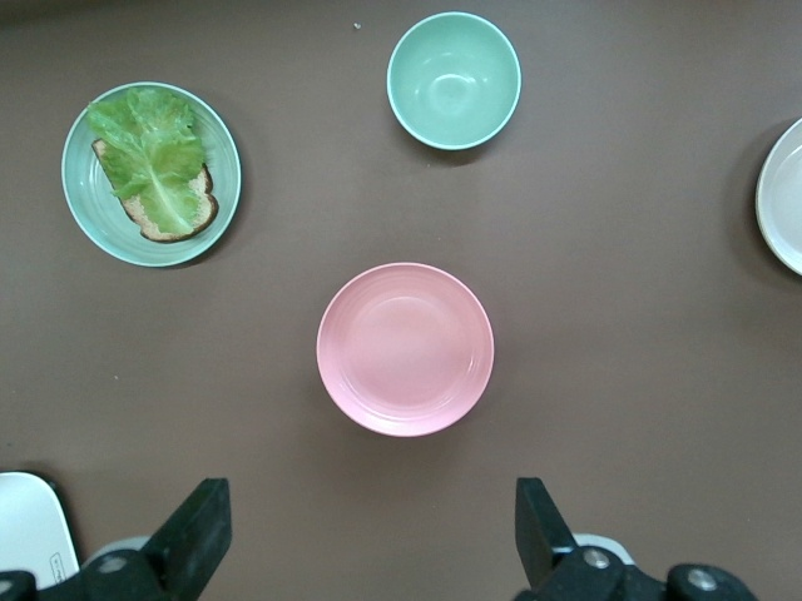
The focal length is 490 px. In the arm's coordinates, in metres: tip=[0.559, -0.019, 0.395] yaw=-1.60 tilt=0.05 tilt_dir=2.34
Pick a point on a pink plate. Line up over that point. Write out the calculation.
Pink plate: pixel (405, 337)
Spot straight below the gripper: (407, 317)
Gap right in the picture ≈ -0.003 m
Gap up in the picture ≈ -0.023 m
Picture right, in the arm's axes = (cos(yaw), sin(yaw)) = (cos(-1.60), sin(-1.60)) = (-0.029, -1.000)
Picture up, in the arm's axes = (-sin(yaw), cos(yaw)) = (1.000, -0.029)
Move = gap right × picture right + gap up × picture up = -0.003 × (-0.029, -1.000) + (-0.023) × (1.000, -0.029) = (-0.023, 0.004) m
Goal = tip + move = (0.559, -0.019) + (-0.023, 0.004) = (0.536, -0.015) m
Distance to move = √((-0.023)² + 0.004²) = 0.023 m
Lined up already (within 0.02 m)? 0.023 ≥ 0.02, so no
